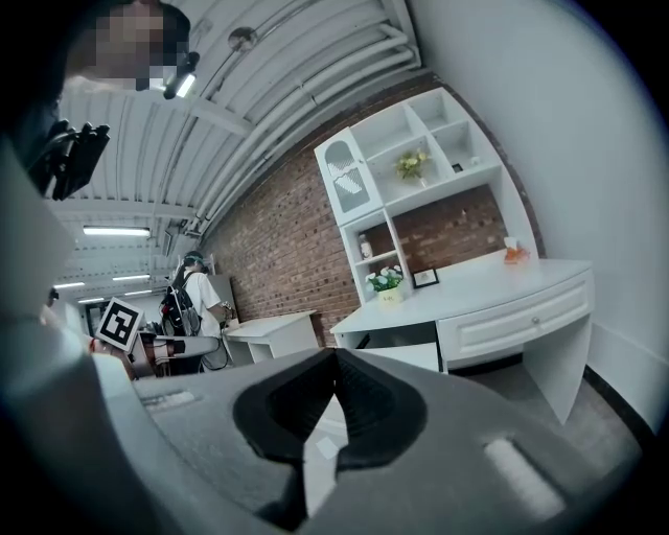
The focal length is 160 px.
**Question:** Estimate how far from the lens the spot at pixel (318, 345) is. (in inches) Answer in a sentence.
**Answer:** In this image, the depth of the spot at pixel (318, 345) is roughly 53.2 inches.

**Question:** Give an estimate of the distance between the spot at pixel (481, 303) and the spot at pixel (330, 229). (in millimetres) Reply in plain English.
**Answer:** Straight-line distance, the spot at pixel (481, 303) to the spot at pixel (330, 229): 1181 millimetres.

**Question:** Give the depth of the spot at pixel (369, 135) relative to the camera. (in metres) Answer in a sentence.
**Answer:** Seen from the camera, the spot at pixel (369, 135) lies at a depth of 0.929 metres.

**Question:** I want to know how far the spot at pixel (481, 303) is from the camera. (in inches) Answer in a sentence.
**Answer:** Seen from the camera, the spot at pixel (481, 303) lies at a depth of 14.5 inches.

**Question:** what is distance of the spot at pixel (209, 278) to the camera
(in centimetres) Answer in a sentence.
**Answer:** From where the picture was taken, the spot at pixel (209, 278) is about 192.0 centimetres away.

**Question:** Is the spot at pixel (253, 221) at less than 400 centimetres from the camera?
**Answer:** yes

